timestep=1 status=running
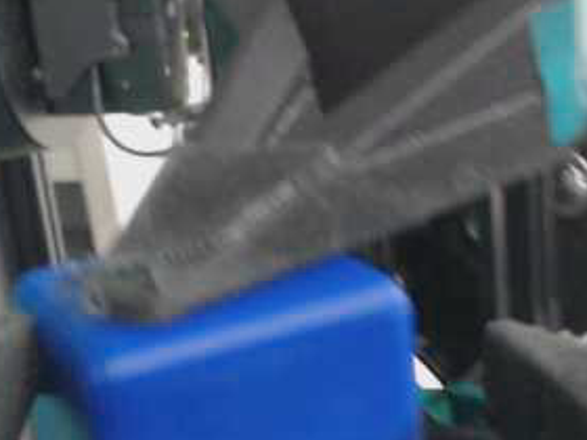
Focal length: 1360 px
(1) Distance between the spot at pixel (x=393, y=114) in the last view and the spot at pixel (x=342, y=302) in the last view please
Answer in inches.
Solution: Around 1.2 inches.
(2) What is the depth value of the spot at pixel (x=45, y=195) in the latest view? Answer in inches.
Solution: Around 28.6 inches.
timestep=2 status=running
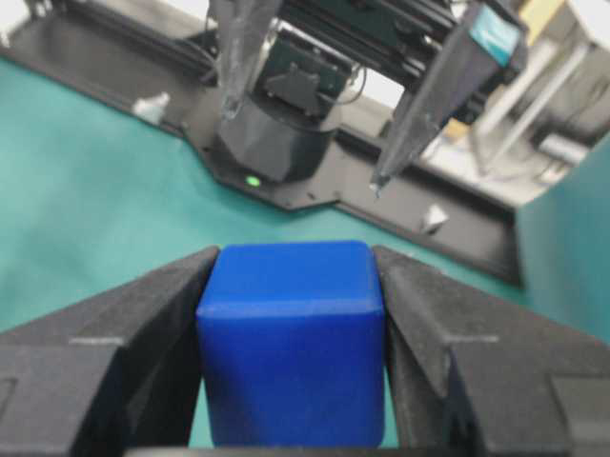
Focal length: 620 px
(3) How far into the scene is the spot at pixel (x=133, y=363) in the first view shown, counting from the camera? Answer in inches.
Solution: Around 5.8 inches.
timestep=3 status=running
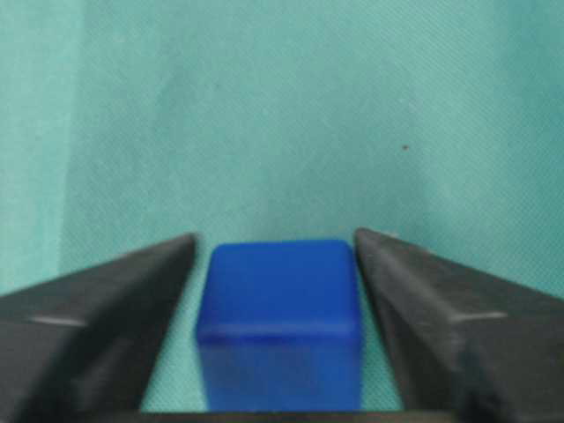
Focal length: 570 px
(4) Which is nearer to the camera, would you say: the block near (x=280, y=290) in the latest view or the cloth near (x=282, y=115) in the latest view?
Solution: The block.
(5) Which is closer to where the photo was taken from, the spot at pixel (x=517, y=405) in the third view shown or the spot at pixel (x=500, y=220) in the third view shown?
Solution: The spot at pixel (x=517, y=405) in the third view shown.
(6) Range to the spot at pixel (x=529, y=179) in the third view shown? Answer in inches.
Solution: Around 7.4 inches.
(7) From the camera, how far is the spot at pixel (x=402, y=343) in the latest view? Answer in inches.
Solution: Around 4.9 inches.
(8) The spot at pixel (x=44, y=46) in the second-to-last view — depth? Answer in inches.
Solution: Around 26.0 inches.
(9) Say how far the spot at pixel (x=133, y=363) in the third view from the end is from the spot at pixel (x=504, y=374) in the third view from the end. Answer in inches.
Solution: Around 1.6 inches.
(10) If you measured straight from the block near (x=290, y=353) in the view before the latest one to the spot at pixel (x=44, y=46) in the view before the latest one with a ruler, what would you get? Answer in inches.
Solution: Around 25.2 inches.
